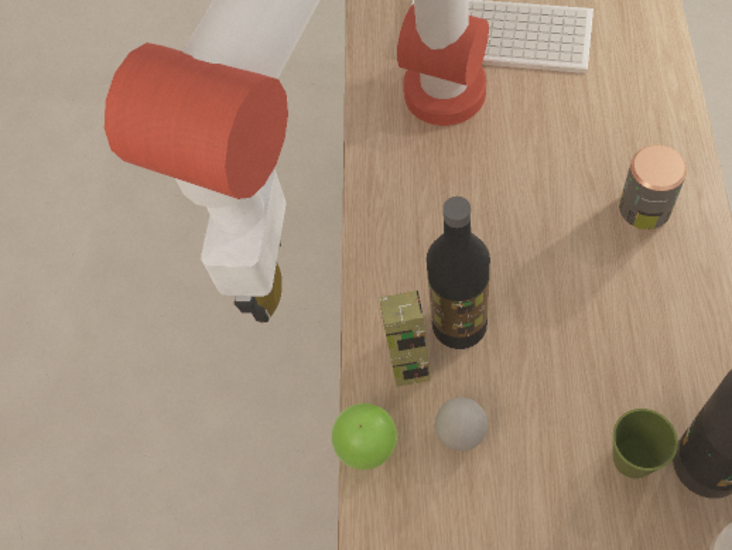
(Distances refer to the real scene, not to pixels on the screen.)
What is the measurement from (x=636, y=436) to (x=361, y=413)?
0.348 m

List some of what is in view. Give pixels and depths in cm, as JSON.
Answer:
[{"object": "box", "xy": [406, 337], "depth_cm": 101.8}, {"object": "can", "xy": [652, 187], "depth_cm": 113.4}, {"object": "cup", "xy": [643, 443], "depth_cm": 108.2}]

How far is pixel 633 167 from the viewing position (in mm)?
1149

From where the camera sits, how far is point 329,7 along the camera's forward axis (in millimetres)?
2514

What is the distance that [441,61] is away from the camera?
1.238 meters

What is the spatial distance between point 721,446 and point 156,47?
0.686m

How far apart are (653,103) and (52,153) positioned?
5.450ft

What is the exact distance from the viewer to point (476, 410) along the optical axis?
106.9cm

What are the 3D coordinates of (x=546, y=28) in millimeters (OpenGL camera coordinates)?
(294, 401, -1397)

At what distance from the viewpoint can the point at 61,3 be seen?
2.633 meters

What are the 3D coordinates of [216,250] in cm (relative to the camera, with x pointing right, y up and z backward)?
(-13.7, 2.2, -80.0)

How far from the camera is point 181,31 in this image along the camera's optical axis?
252.9 cm

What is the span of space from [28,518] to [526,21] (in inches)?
57.31

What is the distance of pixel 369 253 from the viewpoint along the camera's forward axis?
125.6 cm

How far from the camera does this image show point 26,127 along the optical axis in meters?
2.418
